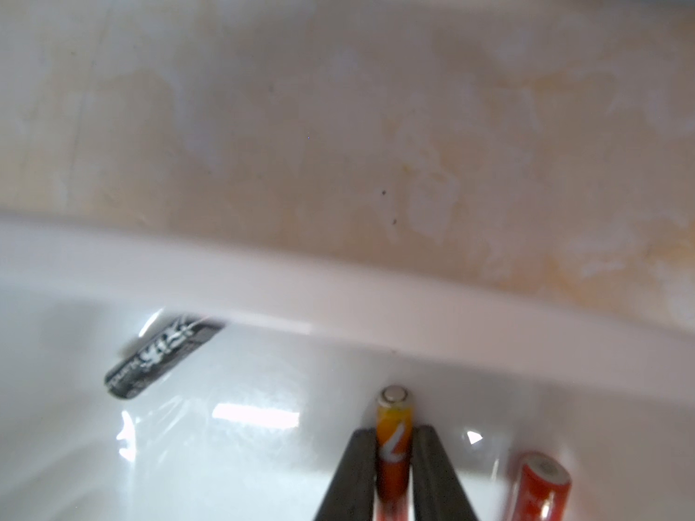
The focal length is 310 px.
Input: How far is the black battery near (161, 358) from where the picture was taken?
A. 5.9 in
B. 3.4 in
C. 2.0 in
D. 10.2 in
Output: B
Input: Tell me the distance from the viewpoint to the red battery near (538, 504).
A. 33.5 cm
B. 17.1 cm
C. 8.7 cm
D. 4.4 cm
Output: C
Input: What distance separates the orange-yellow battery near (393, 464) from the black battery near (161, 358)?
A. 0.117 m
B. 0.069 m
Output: B
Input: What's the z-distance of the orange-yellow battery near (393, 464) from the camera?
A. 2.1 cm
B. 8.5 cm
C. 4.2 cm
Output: B
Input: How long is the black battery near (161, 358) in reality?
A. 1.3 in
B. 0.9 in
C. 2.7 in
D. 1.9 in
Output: A
